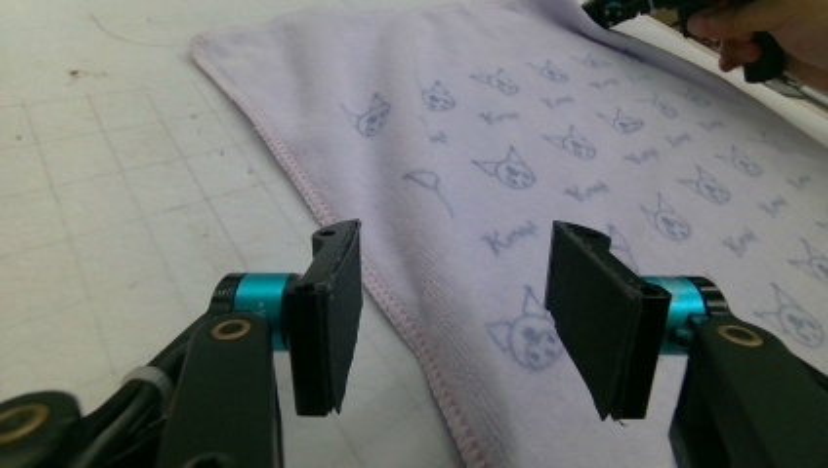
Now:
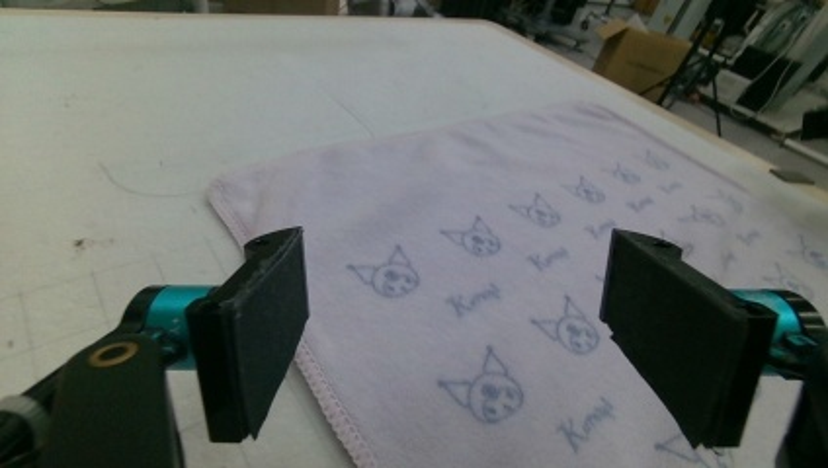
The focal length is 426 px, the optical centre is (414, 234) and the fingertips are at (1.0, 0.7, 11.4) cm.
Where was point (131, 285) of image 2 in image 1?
[126, 106]
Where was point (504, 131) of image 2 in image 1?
[477, 17]
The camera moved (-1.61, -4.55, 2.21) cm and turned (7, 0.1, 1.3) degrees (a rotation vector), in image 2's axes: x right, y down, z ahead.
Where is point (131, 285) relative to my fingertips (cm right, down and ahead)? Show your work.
Match in image 1: (126, 106)
Lens distortion: small
Corrected for the turn = (126, 106) rotated by (-7, -0.1, -1.3) degrees = (131, 167)
Parallax in y = 167 - 285 = -118 px
Pixels from centre = 167 - 234 = -67 px
Depth = (focal length * move down - pixels from centre * move ahead) / parallax = (426 * (-4.55) - (-67) * 2.21) / (-118) = (-1938.3 - (-148.07)) / (-118) = -1790.23 / (-118) = 15.2 cm
Right of the camera = (x - centre x) * depth / focal length = (131 - 414) * 15.2 / 426 = -10.1 cm
Down from the camera = (y - centre y) * depth / focal length = (285 - 234) * 15.2 / 426 = 1.8 cm
Offset = (right, down, depth) - fingertips = (-10.1, 1.8, 15.2) - (1.0, 0.7, 11.4) = (-11.1, 1.1, 3.8) cm
Would closing now pinch that exact spot? no
